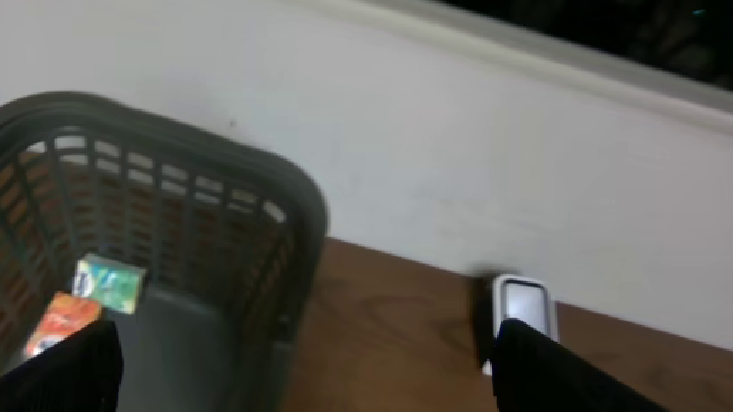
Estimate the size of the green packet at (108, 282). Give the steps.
True span ≈ 7.6 cm
Opposite edges: (76, 273), (140, 292)
Span in the image = √((140 − 76)² + (292 − 273)²) = 67 px
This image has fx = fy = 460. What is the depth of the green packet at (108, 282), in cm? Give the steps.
Depth = focal length × true span ÷ span in the image = 460 × 7.6 ÷ 67 = 52.2 cm
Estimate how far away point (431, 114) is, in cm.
53.7
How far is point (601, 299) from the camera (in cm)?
71.6
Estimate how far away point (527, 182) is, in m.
0.58
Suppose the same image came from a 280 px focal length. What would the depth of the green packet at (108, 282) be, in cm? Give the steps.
Depth = focal length × true span ÷ span in the image = 280 × 7.6 ÷ 67 = 31.8 cm
